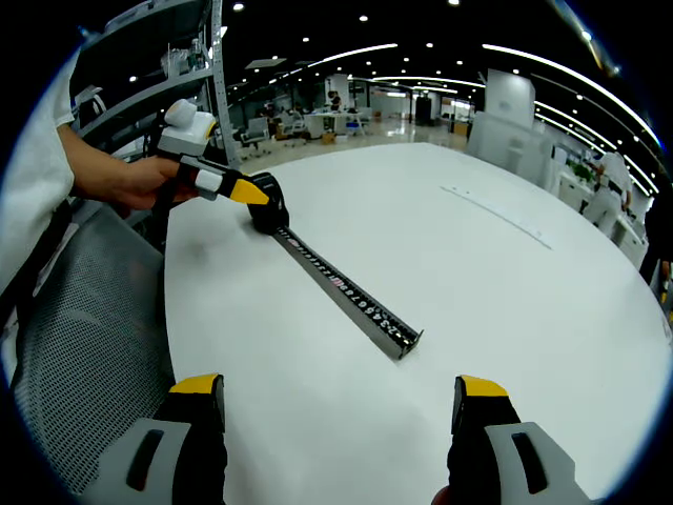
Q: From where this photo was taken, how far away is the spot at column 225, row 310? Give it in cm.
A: 21.2
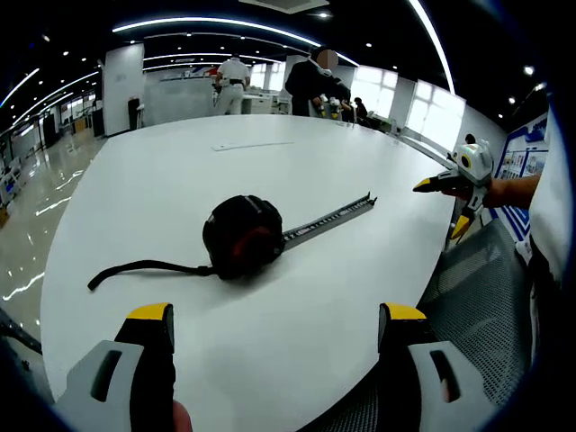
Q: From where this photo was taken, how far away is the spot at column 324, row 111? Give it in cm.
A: 142.2
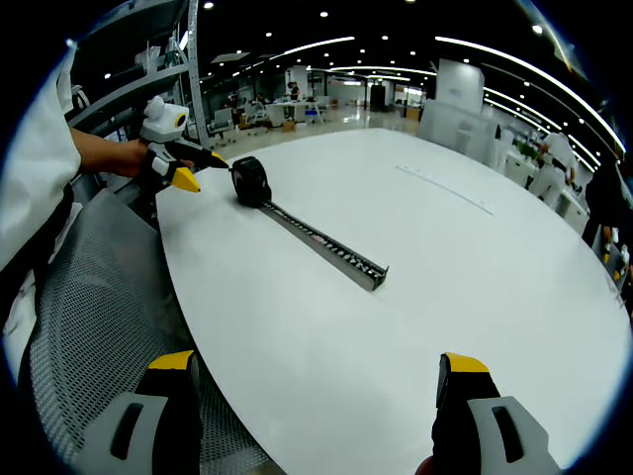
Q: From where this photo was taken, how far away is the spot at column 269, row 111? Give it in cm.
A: 384.2
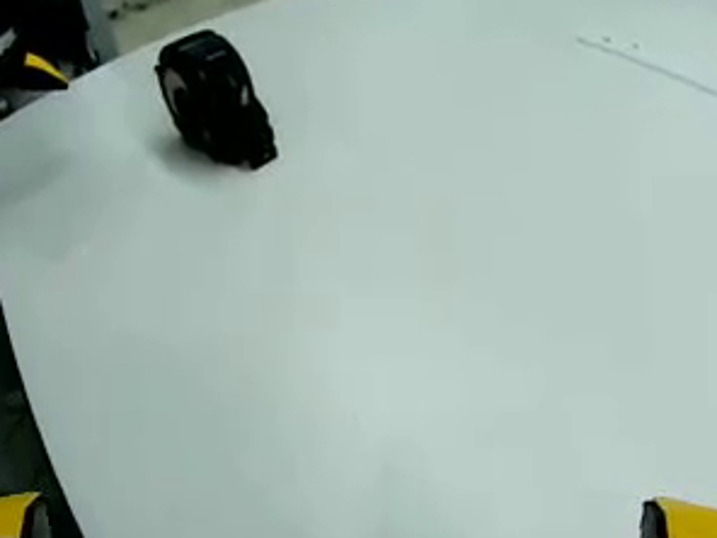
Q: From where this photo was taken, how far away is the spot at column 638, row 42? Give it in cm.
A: 46.5
